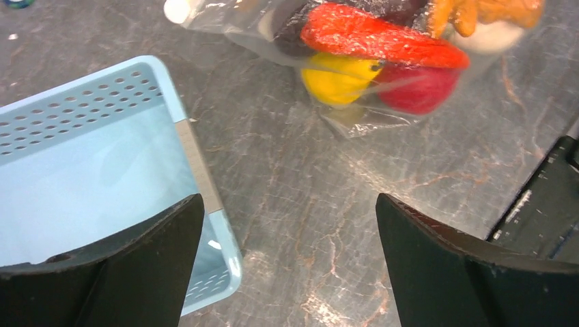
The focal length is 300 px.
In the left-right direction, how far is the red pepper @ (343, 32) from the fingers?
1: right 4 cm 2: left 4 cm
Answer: 1
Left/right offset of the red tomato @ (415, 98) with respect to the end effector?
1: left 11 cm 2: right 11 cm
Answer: 2
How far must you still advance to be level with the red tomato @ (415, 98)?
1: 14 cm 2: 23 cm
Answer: 1
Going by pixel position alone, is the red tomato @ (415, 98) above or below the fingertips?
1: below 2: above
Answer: 2
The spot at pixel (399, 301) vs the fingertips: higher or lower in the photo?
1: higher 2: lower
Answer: 2
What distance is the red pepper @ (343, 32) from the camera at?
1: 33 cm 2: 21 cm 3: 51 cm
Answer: 2
